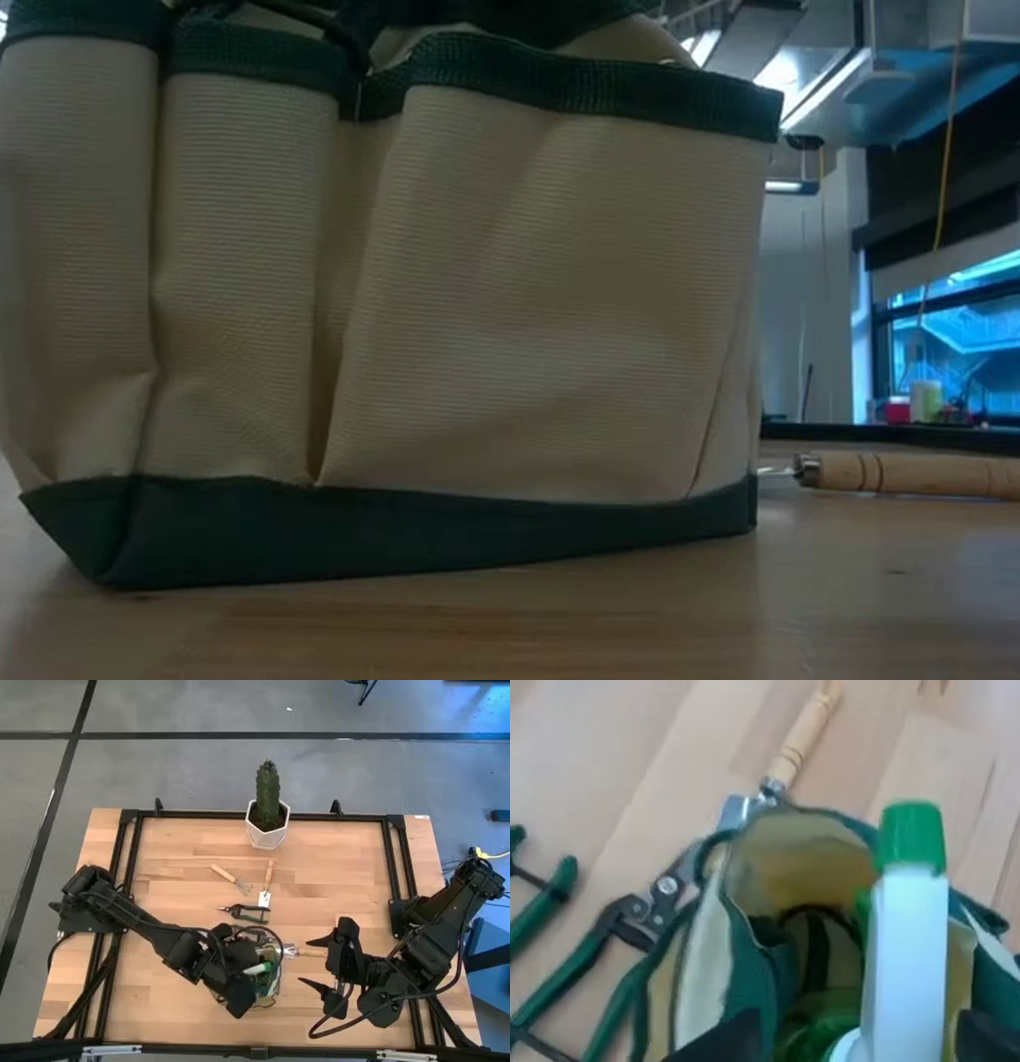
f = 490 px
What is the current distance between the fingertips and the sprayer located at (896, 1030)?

10 millimeters

